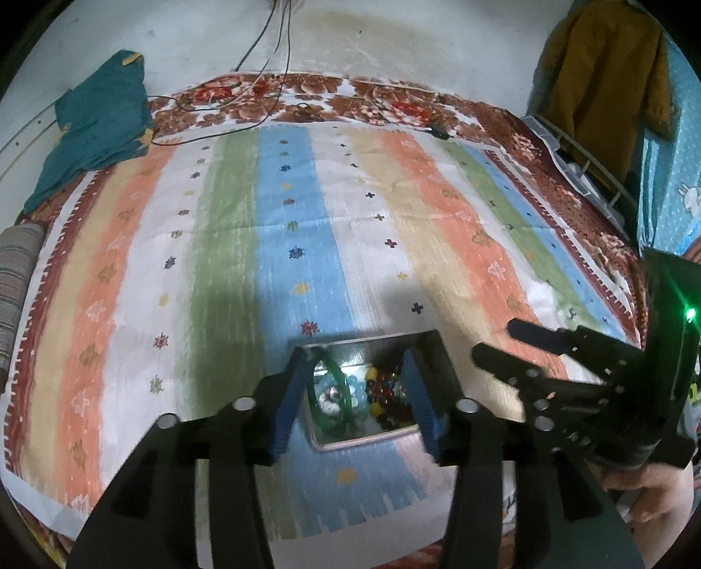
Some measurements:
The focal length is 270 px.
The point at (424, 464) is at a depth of 21.8 centimeters.
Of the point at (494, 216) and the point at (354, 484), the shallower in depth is the point at (354, 484).
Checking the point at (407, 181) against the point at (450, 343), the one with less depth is the point at (450, 343).
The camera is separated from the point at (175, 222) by 36.0 centimeters.
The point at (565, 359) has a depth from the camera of 33.9 centimeters.
